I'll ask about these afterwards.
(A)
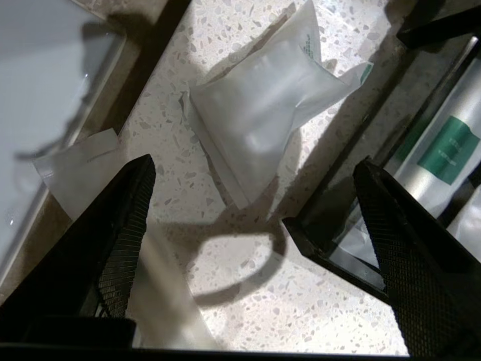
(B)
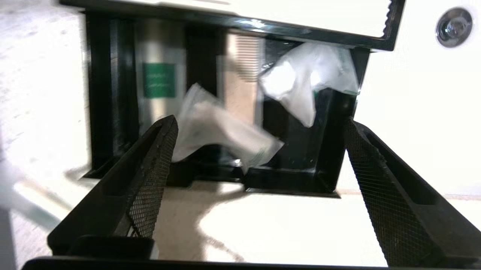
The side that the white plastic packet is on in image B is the right.
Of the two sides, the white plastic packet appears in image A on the left.
